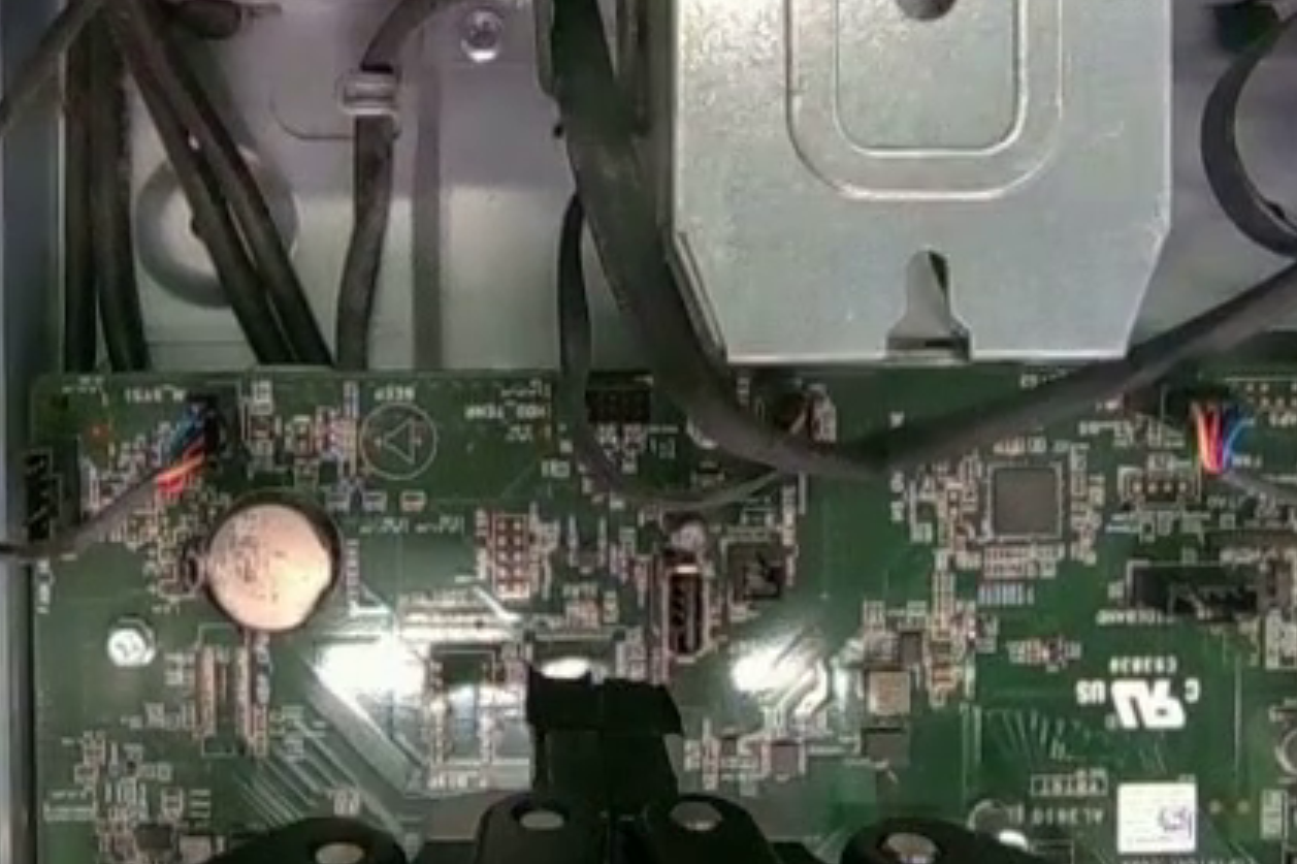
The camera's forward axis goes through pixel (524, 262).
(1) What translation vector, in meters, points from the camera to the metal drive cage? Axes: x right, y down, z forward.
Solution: [0.038, -0.022, 0.118]
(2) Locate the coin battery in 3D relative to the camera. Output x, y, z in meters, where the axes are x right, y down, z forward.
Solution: [-0.040, 0.048, 0.195]
